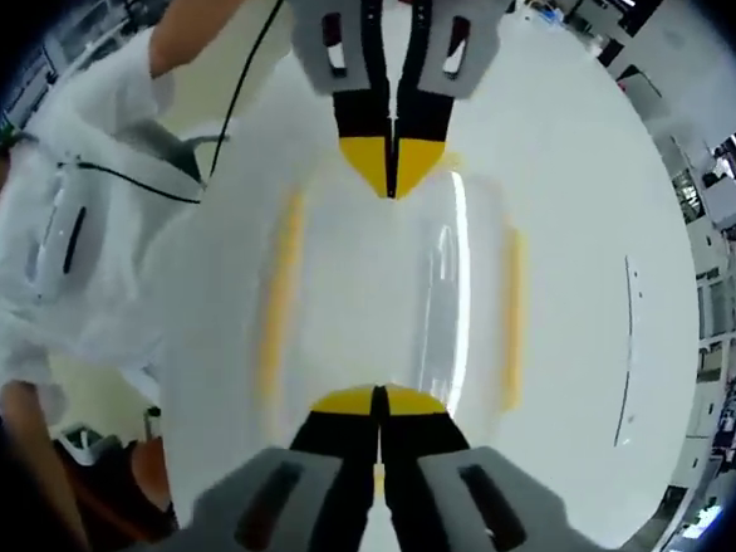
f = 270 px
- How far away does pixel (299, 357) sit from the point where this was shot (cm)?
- 18.7 centimeters
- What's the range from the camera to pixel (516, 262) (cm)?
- 22.2 centimeters
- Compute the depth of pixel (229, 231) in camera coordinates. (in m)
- 0.204 meters
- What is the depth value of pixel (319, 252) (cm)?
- 20.7 centimeters
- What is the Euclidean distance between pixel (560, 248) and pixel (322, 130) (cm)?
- 28.4 centimeters
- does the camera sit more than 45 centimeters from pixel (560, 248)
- no
